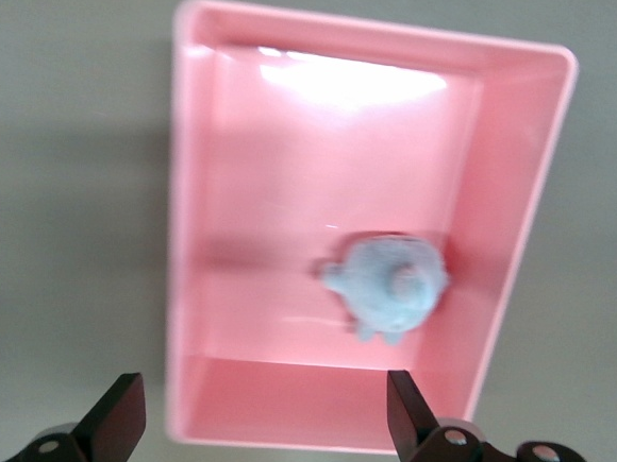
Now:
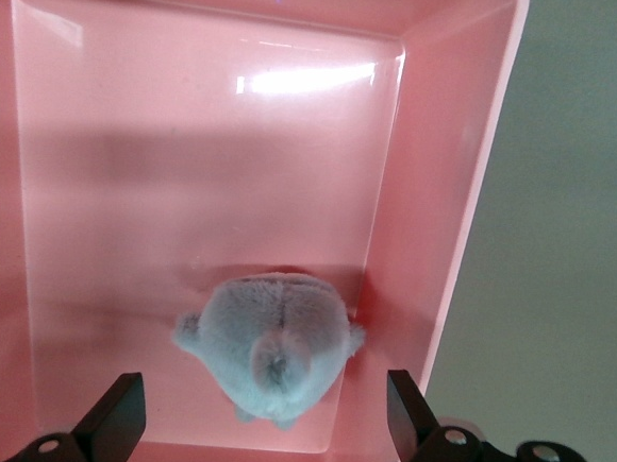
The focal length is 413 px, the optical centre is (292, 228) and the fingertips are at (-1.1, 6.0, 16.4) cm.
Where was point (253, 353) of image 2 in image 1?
[396, 280]
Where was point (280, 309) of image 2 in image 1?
[406, 255]
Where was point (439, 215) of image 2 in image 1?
[513, 193]
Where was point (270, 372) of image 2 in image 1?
[412, 289]
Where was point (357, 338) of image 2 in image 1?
[447, 279]
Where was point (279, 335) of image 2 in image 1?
[413, 268]
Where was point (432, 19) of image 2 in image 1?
[507, 70]
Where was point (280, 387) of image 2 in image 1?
[418, 298]
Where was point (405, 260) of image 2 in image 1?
[485, 225]
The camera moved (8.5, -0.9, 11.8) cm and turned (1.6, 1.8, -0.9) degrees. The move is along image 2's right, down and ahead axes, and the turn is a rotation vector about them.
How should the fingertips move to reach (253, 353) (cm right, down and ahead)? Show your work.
Match in image 1: (396, 280)
Lens distortion: small
With the camera's turn undone = (396, 280) rotated by (-1.6, -1.8, 0.9) degrees = (382, 293)
Shift in x = 382 - 253 = 129 px
Pixels from centre = 382 - 292 = 90 px
Depth = (focal length · move right - pixels from centre · move ahead) / shift = (413 · 8.5 - 90 · 11.8) / 129 = (3510.5 - 1062) / 129 = 2448.5 / 129 = 19.0 cm
Right of the camera = (x - centre x) · depth / focal length = (253 - 292) · 19.0 / 413 = -1.8 cm
Down from the camera = (y - centre y) · depth / focal length = (353 - 228) · 19.0 / 413 = 5.8 cm
From the fingertips = (right, down, depth) - fingertips = (-1.8, 5.8, 19.0) - (-1.1, 6.0, 16.4) = (-0.7, -0.2, 2.6) cm
Is that point where the fingertips would close? no
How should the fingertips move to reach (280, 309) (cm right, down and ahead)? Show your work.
Match in image 1: (406, 255)
Lens distortion: small
With the camera's turn undone = (406, 255) rotated by (-1.6, -1.8, 0.9) degrees = (392, 268)
Shift in x = 392 - 280 = 112 px
Pixels from centre = 392 - 292 = 100 px
Depth = (focal length · move right - pixels from centre · move ahead) / shift = (413 · 8.5 - 100 · 11.8) / 112 = (3510.5 - 1180) / 112 = 2330.5 / 112 = 20.8 cm
Right of the camera = (x - centre x) · depth / focal length = (280 - 292) · 20.8 / 413 = -0.6 cm
Down from the camera = (y - centre y) · depth / focal length = (309 - 228) · 20.8 / 413 = 4.1 cm
From the fingertips = (right, down, depth) - fingertips = (-0.6, 4.1, 20.8) - (-1.1, 6.0, 16.4) = (0.5, -1.9, 4.4) cm
Is that point where the fingertips would close? no
